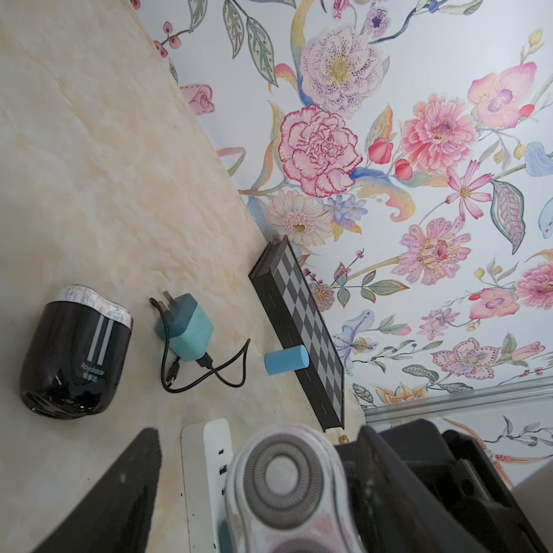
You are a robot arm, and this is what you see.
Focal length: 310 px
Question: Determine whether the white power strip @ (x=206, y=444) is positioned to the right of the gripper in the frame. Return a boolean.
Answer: False

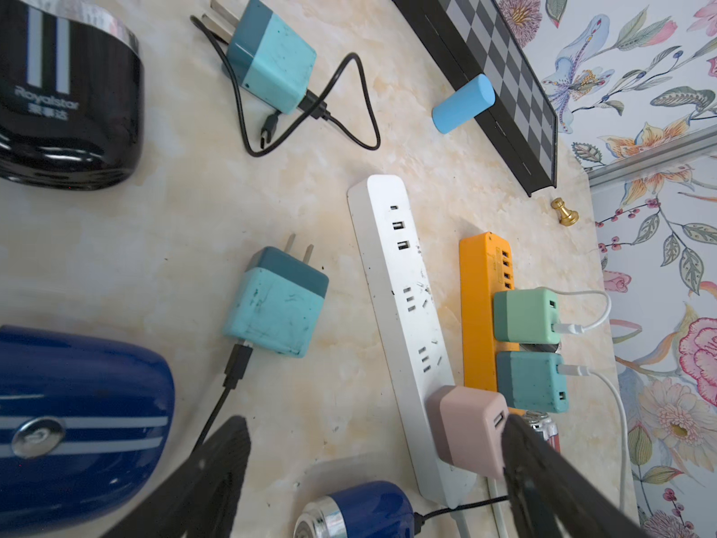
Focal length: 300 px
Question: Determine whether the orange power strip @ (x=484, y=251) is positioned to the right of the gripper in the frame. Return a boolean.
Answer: True

